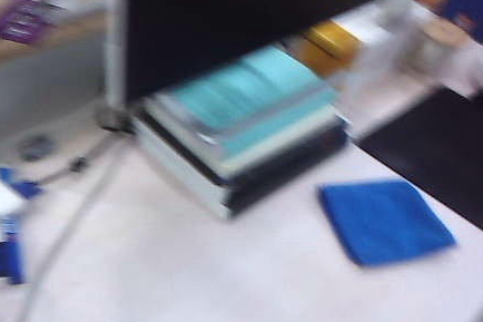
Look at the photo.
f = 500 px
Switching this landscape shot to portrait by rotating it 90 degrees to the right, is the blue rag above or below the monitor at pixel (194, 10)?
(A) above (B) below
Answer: (B)
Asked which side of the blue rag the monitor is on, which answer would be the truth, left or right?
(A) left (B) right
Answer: (A)
